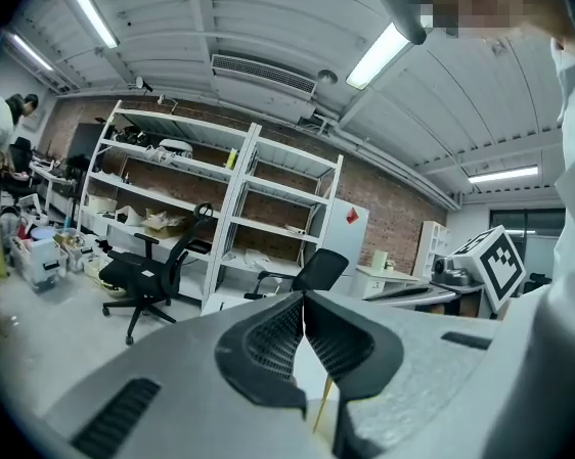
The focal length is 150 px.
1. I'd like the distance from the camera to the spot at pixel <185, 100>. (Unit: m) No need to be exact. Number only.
1.8
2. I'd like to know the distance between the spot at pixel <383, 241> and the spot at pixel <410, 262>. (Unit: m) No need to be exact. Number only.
1.0
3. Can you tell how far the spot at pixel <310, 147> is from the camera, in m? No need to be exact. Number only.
2.2
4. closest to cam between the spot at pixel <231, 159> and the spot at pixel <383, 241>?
spot at pixel <231, 159>
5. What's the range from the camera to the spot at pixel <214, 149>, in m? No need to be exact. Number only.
1.9
